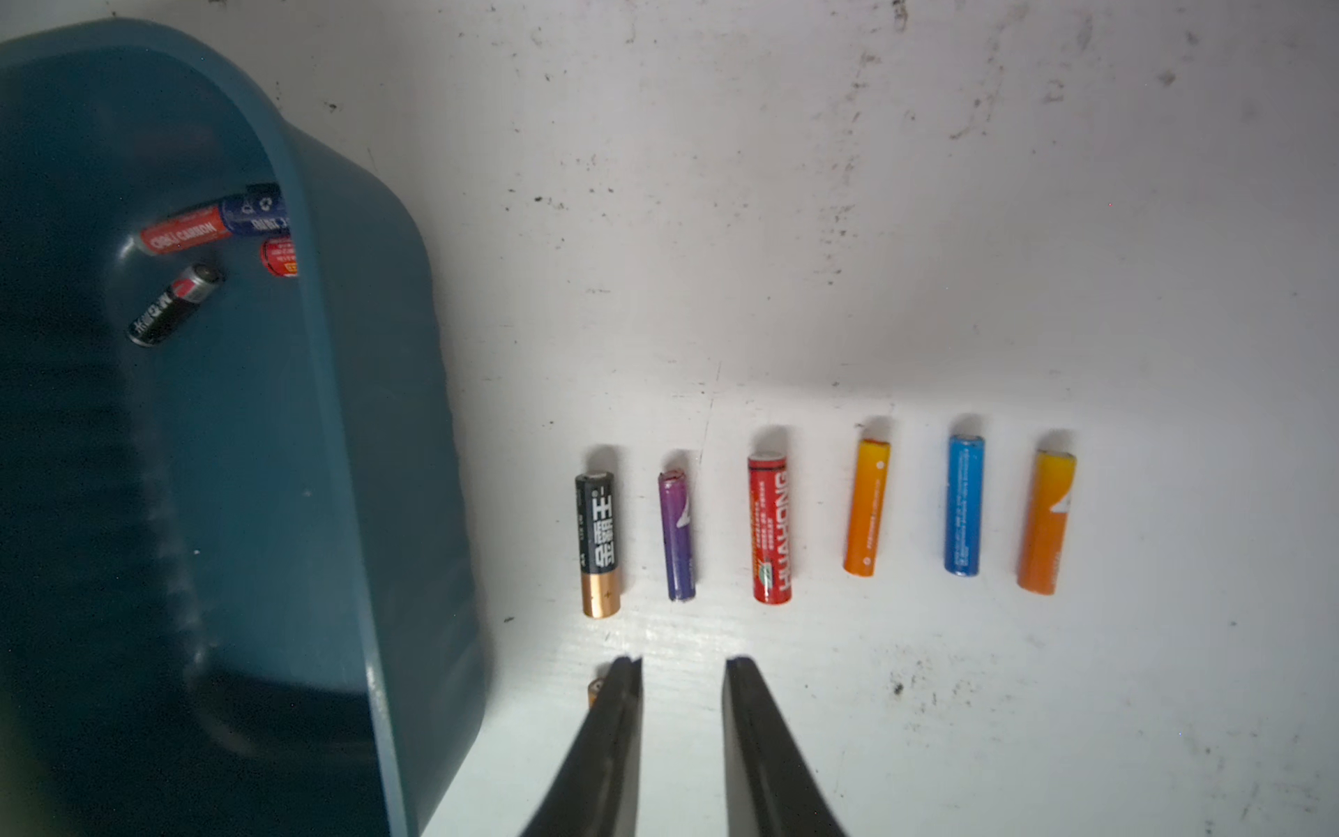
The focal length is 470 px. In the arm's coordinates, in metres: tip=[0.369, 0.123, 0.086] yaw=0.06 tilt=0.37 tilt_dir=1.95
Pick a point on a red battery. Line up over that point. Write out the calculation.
Red battery: pixel (769, 483)
Where the gripper would land: (698, 541)
Error right in the image ≈ 0.023 m
Error up in the image ≈ 0.024 m
Image right, in the arm's axes = (cos(yaw), sin(yaw)) = (cos(0.06), sin(0.06)) = (0.998, 0.060)
Image up, in the arm's axes = (-sin(yaw), cos(yaw)) = (-0.060, 0.998)
Move = error right · image right + error up · image up = 0.023 · (0.998, 0.060) + 0.024 · (-0.060, 0.998) = (0.022, 0.025) m
Target = tip + move = (0.369, 0.123) + (0.022, 0.025) = (0.391, 0.148) m
Distance to move = √(0.022² + 0.025²) = 0.033 m
Lined up already (within 0.02 m)? 0.033 ≥ 0.02, so no
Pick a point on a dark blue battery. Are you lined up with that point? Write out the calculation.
Dark blue battery: pixel (964, 446)
Where the gripper would land: (698, 541)
Error right in the image ≈ 0.084 m
Error up in the image ≈ 0.036 m
Image right, in the arm's axes = (cos(yaw), sin(yaw)) = (cos(0.06), sin(0.06)) = (0.998, 0.060)
Image up, in the arm's axes = (-sin(yaw), cos(yaw)) = (-0.060, 0.998)
Move = error right · image right + error up · image up = 0.084 · (0.998, 0.060) + 0.036 · (-0.060, 0.998) = (0.082, 0.041) m
Target = tip + move = (0.369, 0.123) + (0.082, 0.041) = (0.451, 0.164) m
Distance to move = √(0.082² + 0.041²) = 0.092 m
Lined up (within 0.02 m)? 0.092 ≥ 0.02, so no
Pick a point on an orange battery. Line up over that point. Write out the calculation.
Orange battery: pixel (1053, 480)
Where the gripper would land: (698, 541)
Error right in the image ≈ 0.112 m
Error up in the image ≈ 0.026 m
Image right, in the arm's axes = (cos(yaw), sin(yaw)) = (cos(0.06), sin(0.06)) = (0.998, 0.060)
Image up, in the arm's axes = (-sin(yaw), cos(yaw)) = (-0.060, 0.998)
Move = error right · image right + error up · image up = 0.112 · (0.998, 0.060) + 0.026 · (-0.060, 0.998) = (0.110, 0.033) m
Target = tip + move = (0.369, 0.123) + (0.110, 0.033) = (0.479, 0.156) m
Distance to move = √(0.110² + 0.033²) = 0.115 m
Lined up already (within 0.02 m)? 0.115 ≥ 0.02, so no
